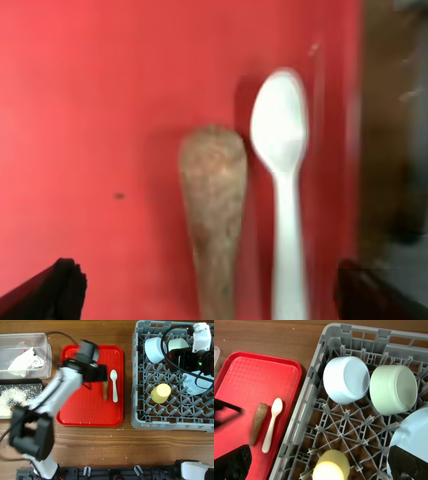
Query: Determine the distance from the surface at (100,112) to the surface at (296,212).
(A) 12.2 cm
(B) 45.9 cm
(C) 23.7 cm
(D) 89.1 cm
Result: (A) 12.2 cm
Query: What's the distance from my viewpoint to the spoon at (285,180)?
(A) 38.6 cm
(B) 9.0 cm
(C) 18.6 cm
Result: (C) 18.6 cm
Query: Find the distance between the stick at (214,212) and the camera.
(A) 16.1 cm
(B) 8.0 cm
Result: (A) 16.1 cm
Query: what depth is the surface at (100,112) at
(A) 7.7 cm
(B) 35.6 cm
(C) 16.6 cm
Result: (C) 16.6 cm
Query: How far into the scene is the surface at (210,98), counting from the camera?
(A) 34.1 cm
(B) 5.0 cm
(C) 9.5 cm
(D) 18.0 cm
Result: (D) 18.0 cm
